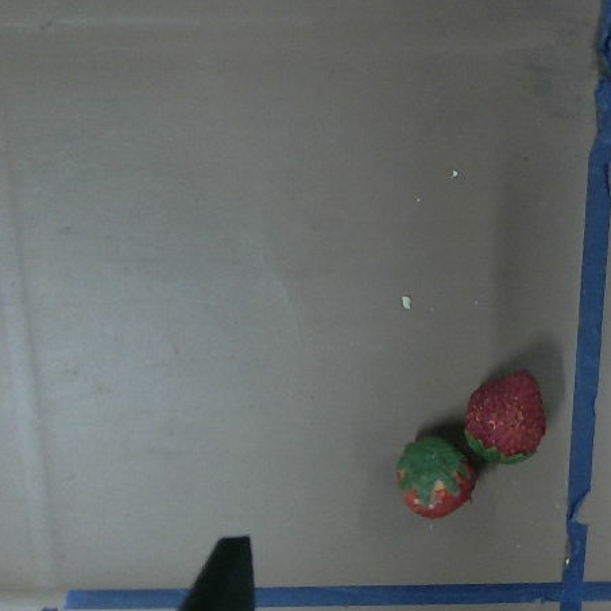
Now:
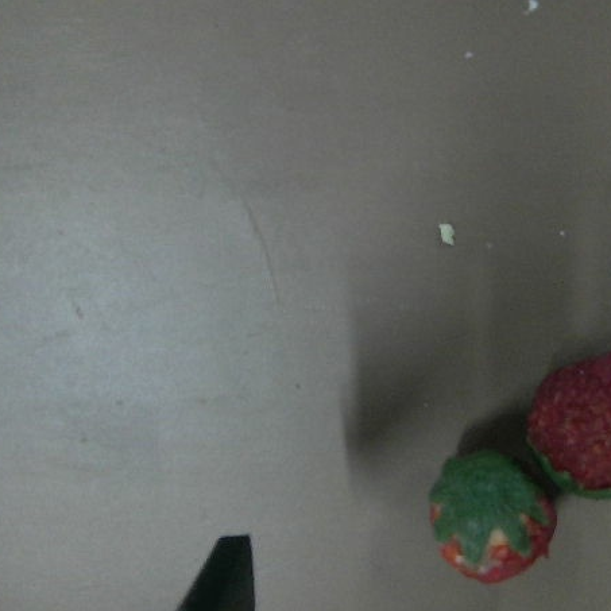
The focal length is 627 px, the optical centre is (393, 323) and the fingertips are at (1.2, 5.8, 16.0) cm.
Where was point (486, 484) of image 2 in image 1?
[431, 454]
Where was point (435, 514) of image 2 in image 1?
[400, 476]
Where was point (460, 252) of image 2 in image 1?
[415, 313]
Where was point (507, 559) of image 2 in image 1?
[445, 498]
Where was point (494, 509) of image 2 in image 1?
[436, 468]
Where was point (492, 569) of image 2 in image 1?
[437, 505]
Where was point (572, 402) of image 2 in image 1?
[495, 403]
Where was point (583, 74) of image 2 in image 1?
[485, 212]
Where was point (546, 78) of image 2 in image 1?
[464, 214]
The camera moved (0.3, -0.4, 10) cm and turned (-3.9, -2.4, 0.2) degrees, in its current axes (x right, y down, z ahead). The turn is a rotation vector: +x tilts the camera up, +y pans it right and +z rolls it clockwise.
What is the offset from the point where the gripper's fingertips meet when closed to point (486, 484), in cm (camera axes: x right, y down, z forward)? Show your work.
Match in image 1: (431, 454)
Lens distortion: small
With the camera's turn undone = (431, 454) rotated by (3.9, 2.4, -0.2) degrees = (457, 410)
Disparity in y = 410 - 484 = -74 px
Pixels from centre = 410 - 323 = 87 px
Depth = (focal length × move down - pixels from centre × move ahead) / disparity = (627 × (-0.4) - 87 × 10) / (-74) = (-250.8 - 870) / (-74) = -1120.8 / (-74) = 15.1 cm
Right of the camera = (x - centre x) × depth / focal length = (486 - 393) × 15.1 / 627 = 2.2 cm
Down from the camera = (y - centre y) × depth / focal length = (484 - 323) × 15.1 / 627 = 3.9 cm
Offset = (right, down, depth) - fingertips = (2.2, 3.9, 15.1) - (1.2, 5.8, 16.0) = (1.0, -1.9, -0.9) cm
If I closed now, would that point be between the fingertips? no
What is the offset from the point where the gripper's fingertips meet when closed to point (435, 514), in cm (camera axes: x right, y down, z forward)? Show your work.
Match in image 1: (400, 476)
Lens distortion: small
With the camera's turn undone = (400, 476) rotated by (3.9, 2.4, -0.2) degrees = (426, 432)
Disparity in y = 432 - 514 = -82 px
Pixels from centre = 432 - 323 = 109 px
Depth = (focal length × move down - pixels from centre × move ahead) / disparity = (627 × (-0.4) - 109 × 10) / (-82) = (-250.8 - 1090) / (-82) = -1340.8 / (-82) = 16.4 cm
Right of the camera = (x - centre x) × depth / focal length = (435 - 393) × 16.4 / 627 = 1.1 cm
Down from the camera = (y - centre y) × depth / focal length = (514 - 323) × 16.4 / 627 = 5.0 cm
Offset = (right, down, depth) - fingertips = (1.1, 5.0, 16.4) - (1.2, 5.8, 16.0) = (-0.1, -0.8, 0.4) cm
If I closed now, would that point be between the fingertips? yes
